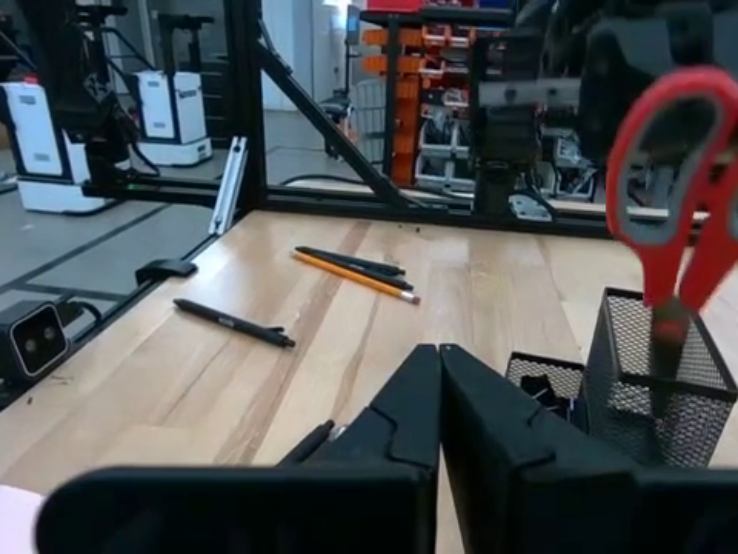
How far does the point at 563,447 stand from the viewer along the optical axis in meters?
0.06

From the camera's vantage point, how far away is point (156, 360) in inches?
15.73

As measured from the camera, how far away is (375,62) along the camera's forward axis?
2.50 metres

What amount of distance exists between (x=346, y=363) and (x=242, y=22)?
1.607 feet

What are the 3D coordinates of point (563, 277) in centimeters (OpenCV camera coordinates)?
(22.9, 0.1, 57.3)

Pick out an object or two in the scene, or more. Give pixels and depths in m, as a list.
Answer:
- red-handled scissors (704, 170): 0.162 m

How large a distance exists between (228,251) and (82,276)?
2.10 m

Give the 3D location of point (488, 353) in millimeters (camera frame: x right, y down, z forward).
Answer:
(104, 66, 425)

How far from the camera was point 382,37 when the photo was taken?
7.978 feet

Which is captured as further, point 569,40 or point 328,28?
point 328,28

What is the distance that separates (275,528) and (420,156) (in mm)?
2462

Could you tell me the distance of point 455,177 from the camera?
2.33m

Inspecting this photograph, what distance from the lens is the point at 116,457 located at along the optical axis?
30.8 cm

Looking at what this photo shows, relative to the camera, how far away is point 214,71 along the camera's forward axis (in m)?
3.83

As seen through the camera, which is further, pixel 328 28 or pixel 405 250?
pixel 328 28

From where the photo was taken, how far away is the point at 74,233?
2.83 meters

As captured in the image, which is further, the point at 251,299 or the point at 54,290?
the point at 54,290

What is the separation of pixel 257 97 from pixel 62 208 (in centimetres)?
297.7
